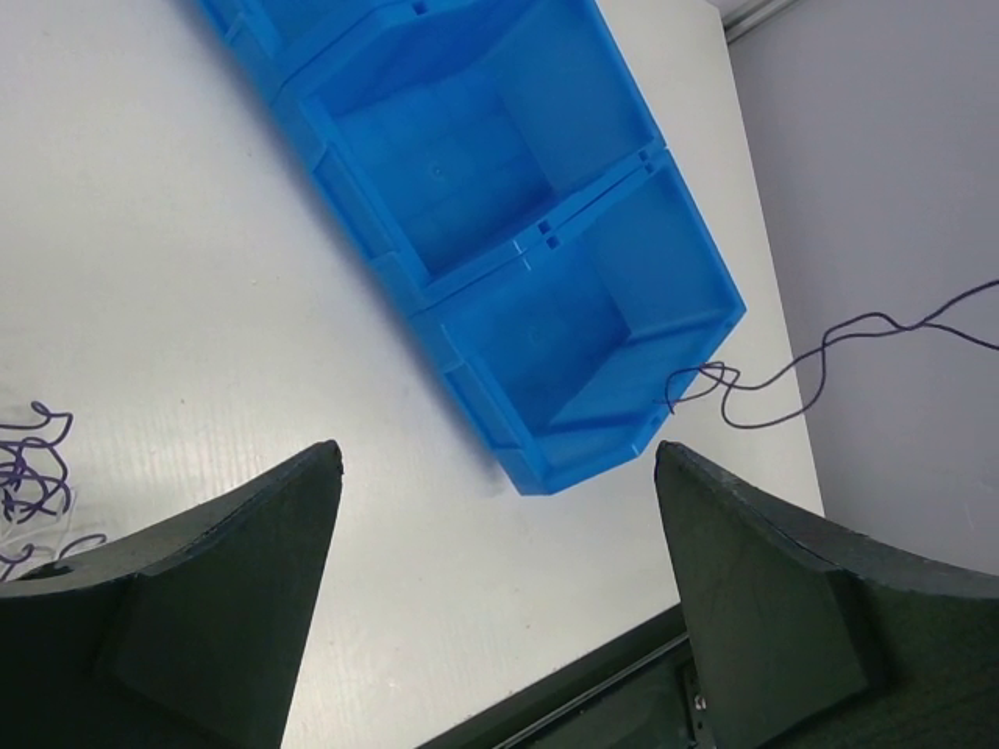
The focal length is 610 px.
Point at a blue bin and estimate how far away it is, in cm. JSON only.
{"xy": [556, 351], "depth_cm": 52.0}
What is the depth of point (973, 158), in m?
0.675
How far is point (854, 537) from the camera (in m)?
0.088
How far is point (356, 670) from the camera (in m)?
0.373
